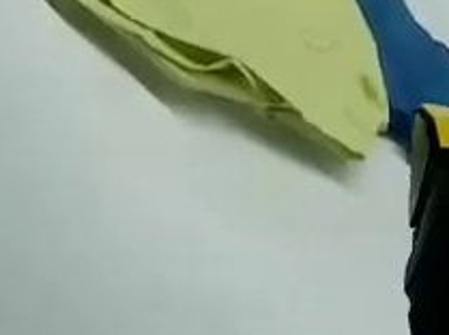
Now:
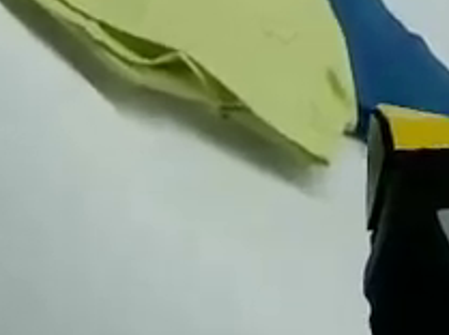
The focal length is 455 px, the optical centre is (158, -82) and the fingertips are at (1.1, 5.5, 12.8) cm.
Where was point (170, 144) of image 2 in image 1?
[220, 144]
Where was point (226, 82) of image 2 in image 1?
[275, 86]
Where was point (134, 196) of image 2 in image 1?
[190, 190]
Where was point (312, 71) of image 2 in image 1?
[347, 77]
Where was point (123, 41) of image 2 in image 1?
[178, 49]
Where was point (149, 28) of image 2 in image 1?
[199, 37]
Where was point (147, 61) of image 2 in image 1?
[201, 67]
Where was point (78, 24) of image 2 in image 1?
[135, 33]
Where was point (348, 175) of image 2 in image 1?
[384, 171]
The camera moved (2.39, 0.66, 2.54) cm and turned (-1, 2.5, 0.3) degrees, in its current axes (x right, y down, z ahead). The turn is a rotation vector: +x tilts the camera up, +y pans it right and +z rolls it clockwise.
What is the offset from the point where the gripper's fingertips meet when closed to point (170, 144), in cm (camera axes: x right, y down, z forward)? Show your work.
In image 1: (220, 144)
Lens distortion: too large to triangulate
Estimated depth ≈ 25.8 cm
Right of the camera ≈ 0.8 cm
Down from the camera ≈ 14.1 cm
Offset = (right, down, depth) - fingertips = (0.8, 14.1, 25.8) - (1.1, 5.5, 12.8) = (-0.3, 8.6, 13.0) cm
If I closed now, would that point be between the fingertips? no
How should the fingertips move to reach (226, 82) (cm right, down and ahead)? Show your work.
In image 1: (275, 86)
Lens distortion: too large to triangulate
Estimated depth ≈ 26.0 cm
Right of the camera ≈ 4.1 cm
Down from the camera ≈ 9.9 cm
Offset = (right, down, depth) - fingertips = (4.1, 9.9, 26.0) - (1.1, 5.5, 12.8) = (3.0, 4.4, 13.2) cm
If I closed now, would that point be between the fingertips? no
